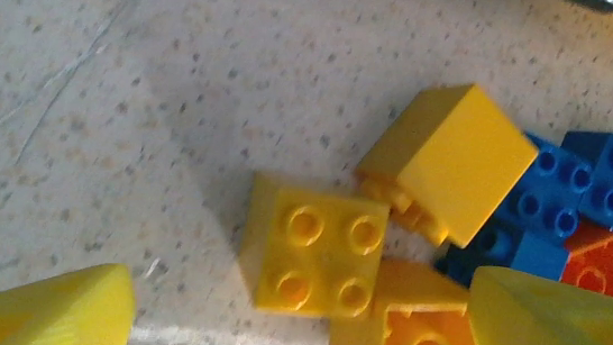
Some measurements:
Operator: If the robot grabbed at the view's centre and missed the tilted yellow brick at (446,156), on which side of the tilted yellow brick at (446,156) did that attempt land, left or right?
Robot: left
Operator: After rotating the picture a whole turn, is the square yellow four-stud brick at (316,260) on the right or left of the tilted yellow brick at (446,156)?
Robot: left
